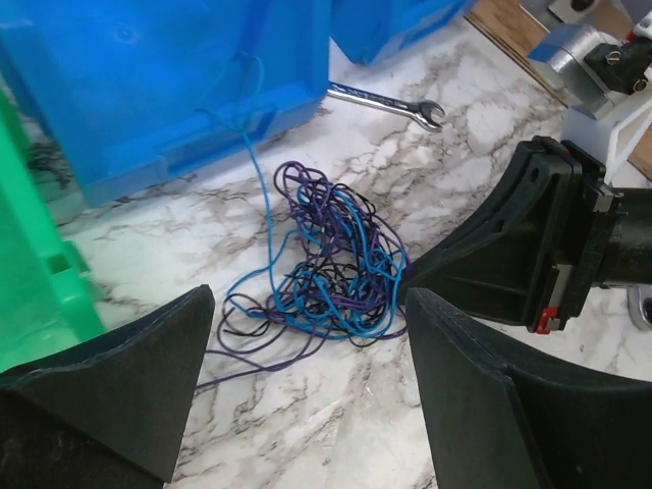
1. Distance of the small bin seen at (141, 86) from the gripper fingertips? Roughly is fine.
205 millimeters.
2. Distance of the silver wrench seen at (424, 111) from the gripper fingertips? Roughly is fine.
264 millimeters.
